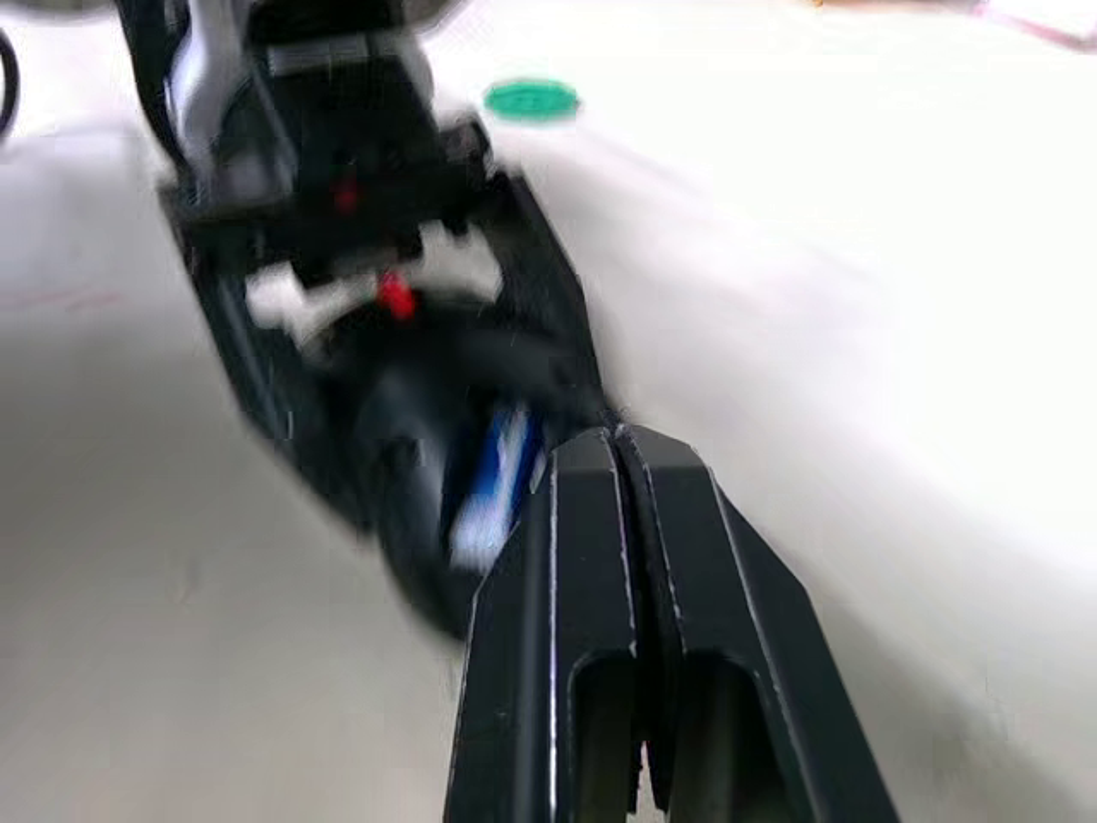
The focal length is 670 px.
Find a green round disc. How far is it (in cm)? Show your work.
Position in the image: (535, 102)
Opposite edges: (485, 100), (578, 100)
Apparent size = 578 - 485 = 93 px
Real size ~ 4.8 cm
Depth = focal length * real size / apparent size = 670 * 4.8 / 93 = 34.6 cm
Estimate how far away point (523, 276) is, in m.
0.174
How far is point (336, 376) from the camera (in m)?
0.155
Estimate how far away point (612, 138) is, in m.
0.311
